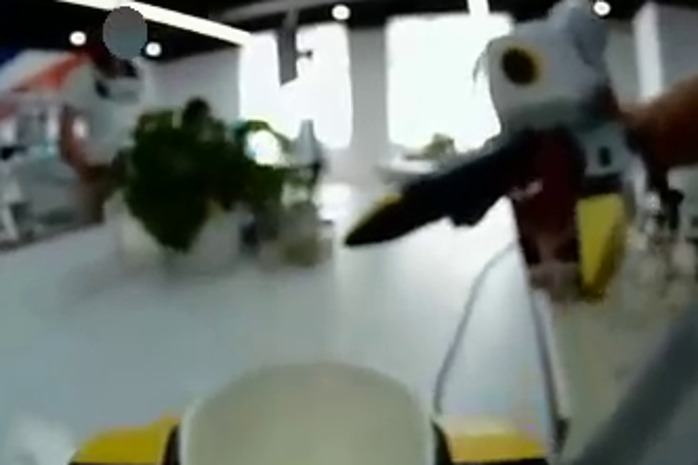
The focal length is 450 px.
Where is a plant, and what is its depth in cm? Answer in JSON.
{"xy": [186, 169], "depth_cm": 71.1}
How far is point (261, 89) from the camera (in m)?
5.78
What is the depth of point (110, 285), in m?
0.77
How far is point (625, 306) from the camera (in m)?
2.19
